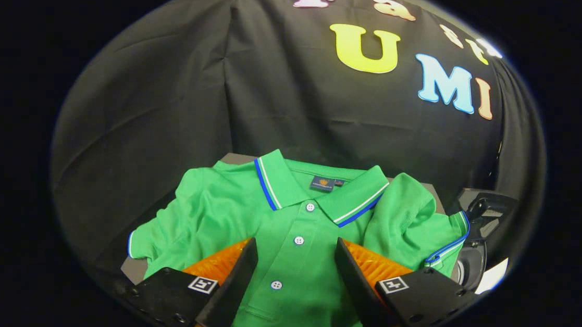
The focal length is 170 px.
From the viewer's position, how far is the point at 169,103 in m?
0.44

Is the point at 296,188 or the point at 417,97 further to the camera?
the point at 417,97

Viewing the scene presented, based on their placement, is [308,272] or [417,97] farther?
[417,97]

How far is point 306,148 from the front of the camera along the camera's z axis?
807mm

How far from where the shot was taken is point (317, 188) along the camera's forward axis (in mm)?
222

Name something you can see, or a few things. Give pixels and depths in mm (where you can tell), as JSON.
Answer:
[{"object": "washing machine", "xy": [475, 242]}, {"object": "green polo shirt", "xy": [296, 226], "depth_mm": 168}, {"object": "black booth cloth", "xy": [170, 112], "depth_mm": 463}]

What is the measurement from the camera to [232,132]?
28.92 inches

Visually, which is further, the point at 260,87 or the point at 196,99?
the point at 260,87

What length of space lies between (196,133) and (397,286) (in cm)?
71.5

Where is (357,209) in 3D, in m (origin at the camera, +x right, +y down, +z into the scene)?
(0.074, 0.058, 0.174)

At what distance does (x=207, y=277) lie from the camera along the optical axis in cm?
7.1

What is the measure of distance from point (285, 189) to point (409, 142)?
754mm

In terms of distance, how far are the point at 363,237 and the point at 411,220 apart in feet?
0.17

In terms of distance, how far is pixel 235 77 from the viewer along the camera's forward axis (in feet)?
1.97

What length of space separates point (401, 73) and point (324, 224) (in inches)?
31.48

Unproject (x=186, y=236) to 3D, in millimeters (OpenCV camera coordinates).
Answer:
(-112, 84, 138)

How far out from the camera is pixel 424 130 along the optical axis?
24.45 inches

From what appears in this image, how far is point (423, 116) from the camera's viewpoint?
594 millimetres
